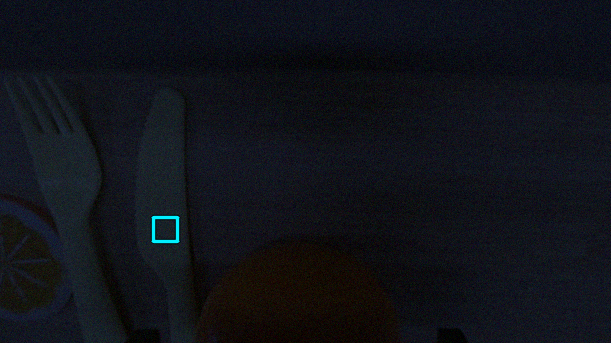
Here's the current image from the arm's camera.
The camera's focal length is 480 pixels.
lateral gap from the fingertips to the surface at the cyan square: Left: 5.5 centimeters
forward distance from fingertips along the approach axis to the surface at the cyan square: 3.1 centimeters
